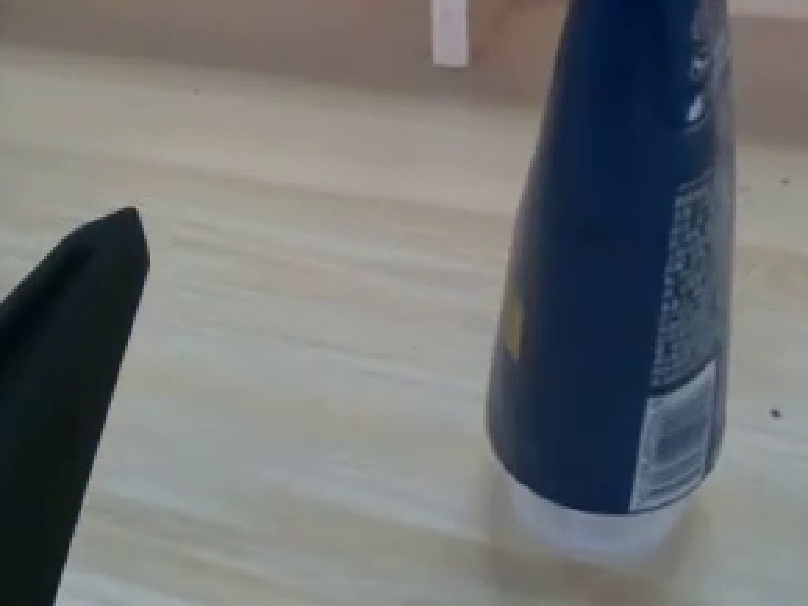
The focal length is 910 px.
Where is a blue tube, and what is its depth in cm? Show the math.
Location: (620, 190)
Edges: (537, 144), (735, 173)
Span in the image = √((735 - 537)² + (173 - 144)²) = 200 px
Actual span ≈ 3.3 cm
Depth = focal length · actual span / span in the image = 910 · 3.3 / 200 = 15.0 cm
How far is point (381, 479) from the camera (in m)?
0.249
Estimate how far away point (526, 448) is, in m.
0.198
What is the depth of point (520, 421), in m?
0.196
